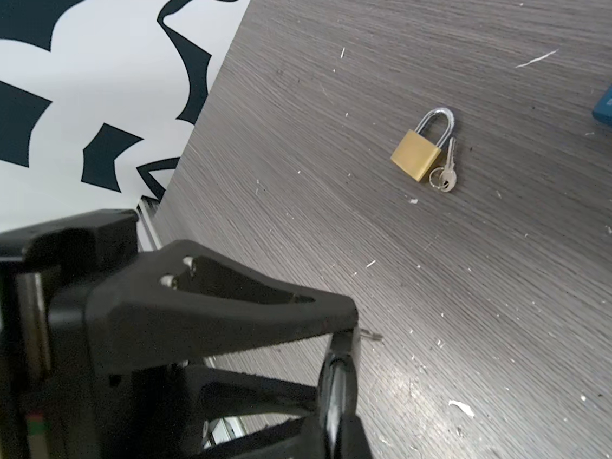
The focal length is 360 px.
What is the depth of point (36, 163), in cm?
53.0
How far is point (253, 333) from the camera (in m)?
0.11
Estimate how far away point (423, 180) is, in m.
0.27
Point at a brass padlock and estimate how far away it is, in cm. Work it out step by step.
Position in the image: (415, 156)
Edges: (404, 171), (448, 108)
Size in pixels = √((448 - 404)² + (171 - 108)²) = 77 px
Physical size ≈ 5.6 cm
Distance = focal length × physical size / size in pixels = 360 × 5.6 / 77 = 26.2 cm
